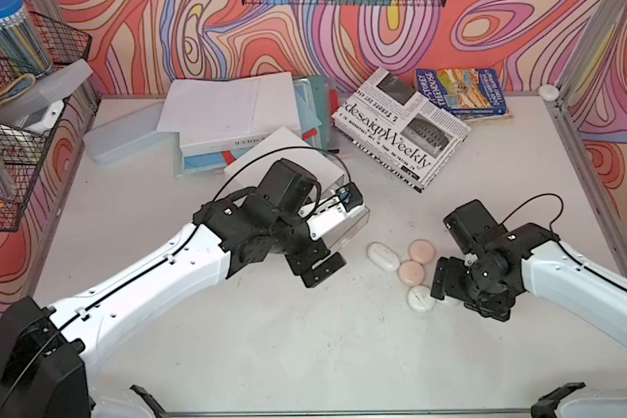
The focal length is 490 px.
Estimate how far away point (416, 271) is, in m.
0.92
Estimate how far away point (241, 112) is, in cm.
110.9
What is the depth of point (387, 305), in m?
0.90
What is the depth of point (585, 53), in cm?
116.1
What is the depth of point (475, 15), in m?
1.11
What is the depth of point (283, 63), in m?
1.20
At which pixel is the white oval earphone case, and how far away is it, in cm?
(383, 256), 93.4 cm
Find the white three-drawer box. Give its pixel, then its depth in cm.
(327, 175), 92.1 cm
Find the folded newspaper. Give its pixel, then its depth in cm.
(408, 136), 106.8 cm
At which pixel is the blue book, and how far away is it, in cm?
(471, 92), 116.6 cm
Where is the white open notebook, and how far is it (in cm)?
(208, 114), 110.8 cm
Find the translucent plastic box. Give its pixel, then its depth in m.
(122, 130), 1.166 m
